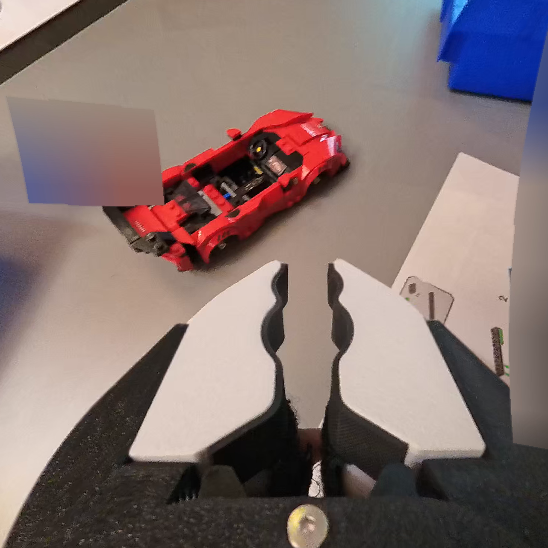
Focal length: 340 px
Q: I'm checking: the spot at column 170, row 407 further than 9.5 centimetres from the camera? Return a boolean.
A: false
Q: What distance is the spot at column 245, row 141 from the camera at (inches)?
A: About 10.6 inches from the camera.
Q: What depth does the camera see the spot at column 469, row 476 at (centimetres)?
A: Approximately 5.5 centimetres.
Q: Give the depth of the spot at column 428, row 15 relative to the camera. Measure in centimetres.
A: It's roughly 36.9 centimetres from the lens.
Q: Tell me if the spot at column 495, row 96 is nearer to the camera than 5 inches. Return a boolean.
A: false
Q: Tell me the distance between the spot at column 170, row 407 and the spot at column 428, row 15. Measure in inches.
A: I get 18.4 inches.
